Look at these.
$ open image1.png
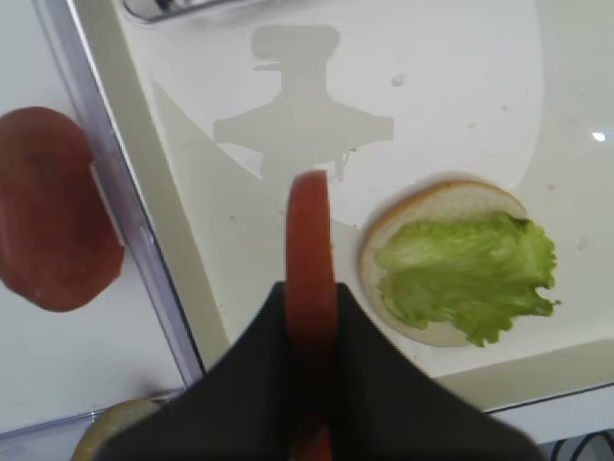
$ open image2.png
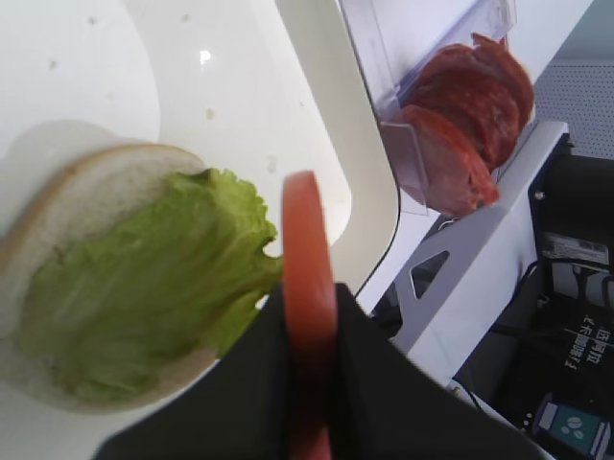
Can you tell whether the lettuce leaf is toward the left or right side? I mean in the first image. right
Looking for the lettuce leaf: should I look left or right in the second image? left
